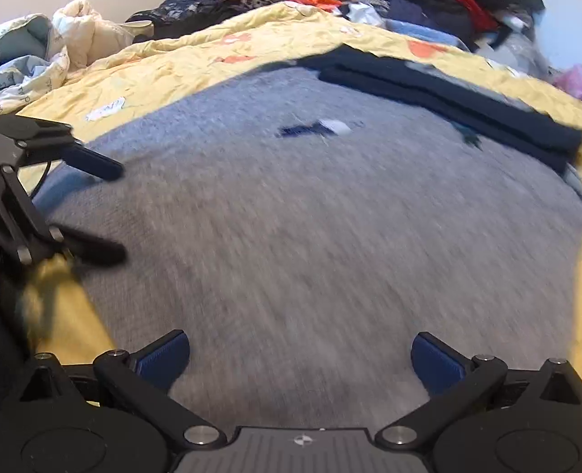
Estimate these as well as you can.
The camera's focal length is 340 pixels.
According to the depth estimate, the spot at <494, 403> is 7.1 centimetres from the camera.
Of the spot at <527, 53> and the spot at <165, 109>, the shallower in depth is the spot at <165, 109>.
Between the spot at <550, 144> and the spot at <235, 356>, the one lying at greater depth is the spot at <550, 144>.
